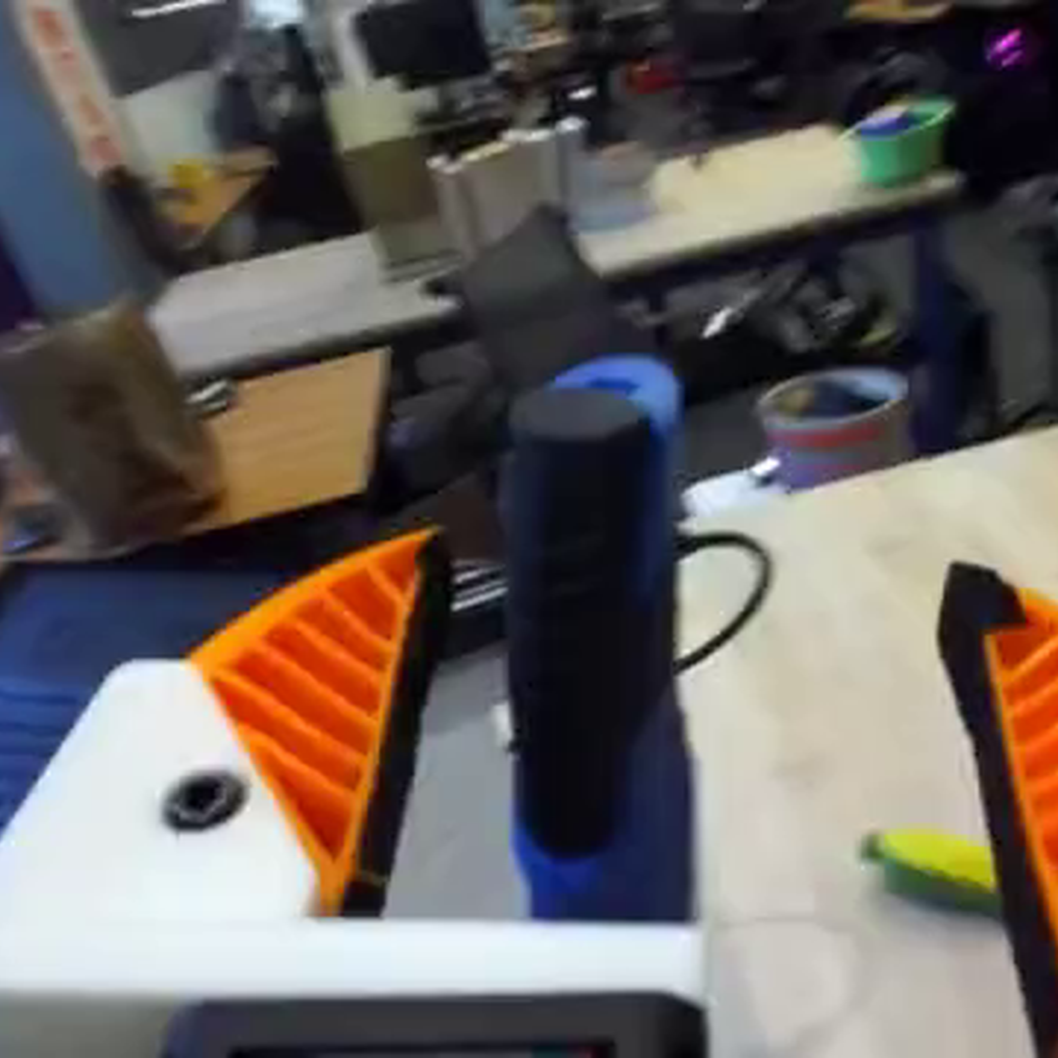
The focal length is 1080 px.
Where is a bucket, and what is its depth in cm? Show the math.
Pixel: (833, 412)
Opposite edges: (769, 441), (908, 403)
Apparent span = sqrt((908 - 769)^2 + (441 - 403)^2) = 144 px
True span ≈ 15.0 cm
Depth = focal length * true span / apparent span = 1080 * 15.0 / 144 = 112.5 cm
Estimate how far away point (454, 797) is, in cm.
72.2
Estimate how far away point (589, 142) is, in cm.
244.0
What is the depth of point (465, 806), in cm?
71.1
